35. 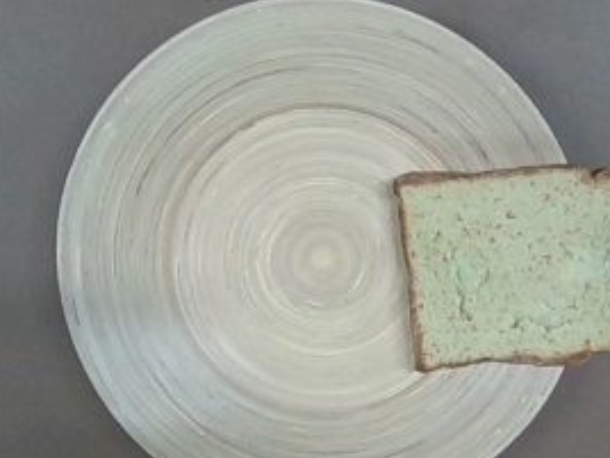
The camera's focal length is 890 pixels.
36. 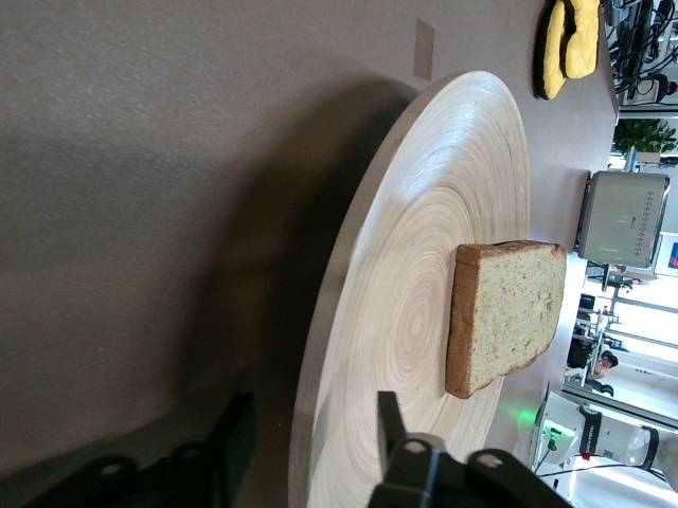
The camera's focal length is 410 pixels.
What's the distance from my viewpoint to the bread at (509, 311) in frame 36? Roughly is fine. 31 cm
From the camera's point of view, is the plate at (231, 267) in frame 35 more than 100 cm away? no
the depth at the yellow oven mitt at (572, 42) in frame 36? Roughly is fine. 47 cm
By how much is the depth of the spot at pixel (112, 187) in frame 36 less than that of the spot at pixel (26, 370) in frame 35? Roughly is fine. 46 cm
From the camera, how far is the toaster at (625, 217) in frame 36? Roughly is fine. 106 cm
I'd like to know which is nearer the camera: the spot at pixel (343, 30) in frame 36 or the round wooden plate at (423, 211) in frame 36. the spot at pixel (343, 30) in frame 36
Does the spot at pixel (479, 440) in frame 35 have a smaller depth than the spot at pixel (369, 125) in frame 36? no
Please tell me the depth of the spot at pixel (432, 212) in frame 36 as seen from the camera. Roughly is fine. 24 cm
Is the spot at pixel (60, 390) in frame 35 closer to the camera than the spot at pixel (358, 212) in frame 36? no
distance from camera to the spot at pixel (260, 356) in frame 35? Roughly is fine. 54 cm
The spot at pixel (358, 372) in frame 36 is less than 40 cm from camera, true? yes
